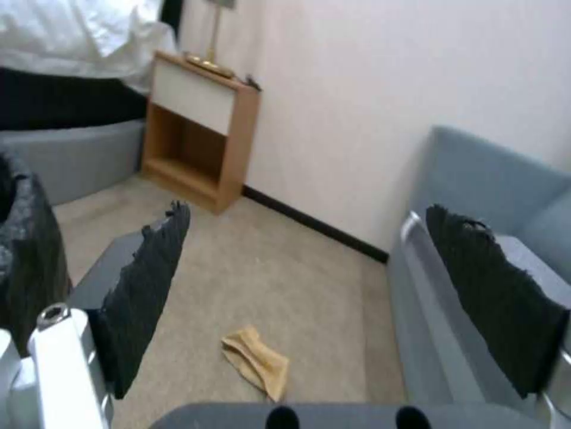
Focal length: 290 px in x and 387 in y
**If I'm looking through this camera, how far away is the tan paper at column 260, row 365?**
68.1 cm

